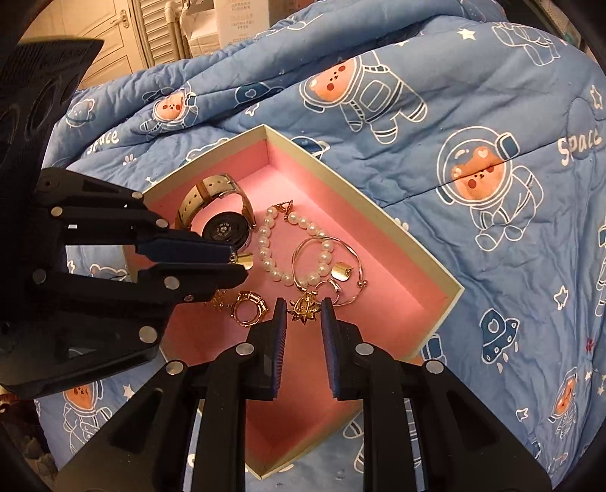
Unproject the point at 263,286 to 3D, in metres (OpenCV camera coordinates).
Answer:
(-0.028, 0.030, 0.163)

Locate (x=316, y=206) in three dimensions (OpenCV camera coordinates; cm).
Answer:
(1.2, -3.2, 19.3)

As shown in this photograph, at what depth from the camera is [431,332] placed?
3.89 inches

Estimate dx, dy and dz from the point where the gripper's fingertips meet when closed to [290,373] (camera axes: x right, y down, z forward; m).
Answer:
(-0.009, 0.047, 0.005)

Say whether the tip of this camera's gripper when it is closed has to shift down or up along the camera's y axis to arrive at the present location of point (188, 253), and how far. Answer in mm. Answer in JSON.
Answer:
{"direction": "up", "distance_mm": 31}

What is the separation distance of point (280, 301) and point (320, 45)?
233 millimetres

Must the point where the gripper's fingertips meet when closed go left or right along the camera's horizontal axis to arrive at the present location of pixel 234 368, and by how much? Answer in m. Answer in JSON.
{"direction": "left", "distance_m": 0.024}

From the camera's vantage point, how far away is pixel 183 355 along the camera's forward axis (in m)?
0.12

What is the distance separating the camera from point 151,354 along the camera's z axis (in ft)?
0.22

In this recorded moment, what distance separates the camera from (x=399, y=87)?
0.14 metres

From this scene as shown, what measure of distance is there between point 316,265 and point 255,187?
0.10 meters

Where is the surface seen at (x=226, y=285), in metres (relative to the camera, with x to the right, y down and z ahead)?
(-0.042, 0.023, 0.123)

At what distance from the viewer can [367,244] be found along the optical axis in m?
0.17

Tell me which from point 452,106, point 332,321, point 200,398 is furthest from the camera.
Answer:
point 452,106

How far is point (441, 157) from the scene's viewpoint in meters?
0.15

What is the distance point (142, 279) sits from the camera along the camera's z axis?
8.3 centimetres

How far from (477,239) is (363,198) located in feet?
0.37

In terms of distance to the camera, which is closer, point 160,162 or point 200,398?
point 200,398

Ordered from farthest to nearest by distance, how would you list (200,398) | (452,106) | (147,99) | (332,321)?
1. (147,99)
2. (452,106)
3. (332,321)
4. (200,398)

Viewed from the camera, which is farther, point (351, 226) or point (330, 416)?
point (351, 226)

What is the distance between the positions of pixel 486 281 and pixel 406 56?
0.20m

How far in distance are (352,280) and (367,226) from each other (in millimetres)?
40

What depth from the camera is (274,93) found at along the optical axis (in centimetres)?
21.9

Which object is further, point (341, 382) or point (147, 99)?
point (147, 99)

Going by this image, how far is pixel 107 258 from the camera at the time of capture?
16.7 cm

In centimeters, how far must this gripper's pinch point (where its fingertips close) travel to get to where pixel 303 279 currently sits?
3.6

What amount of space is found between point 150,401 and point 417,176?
21.8 cm
